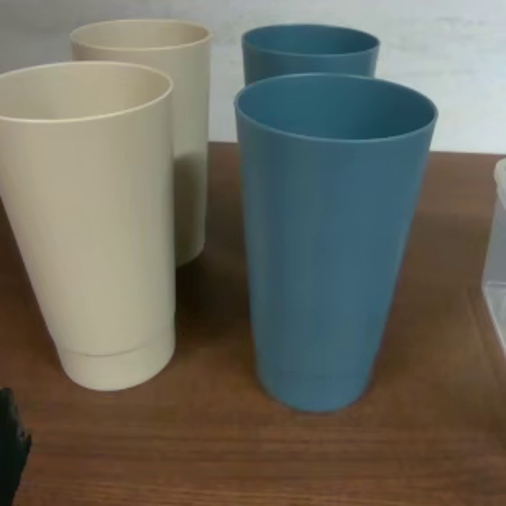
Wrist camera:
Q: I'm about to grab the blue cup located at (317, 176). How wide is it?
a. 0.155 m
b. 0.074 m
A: b
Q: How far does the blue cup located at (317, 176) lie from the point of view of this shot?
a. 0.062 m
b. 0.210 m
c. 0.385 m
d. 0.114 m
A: b
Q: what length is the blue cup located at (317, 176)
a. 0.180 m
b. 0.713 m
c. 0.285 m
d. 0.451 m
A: a
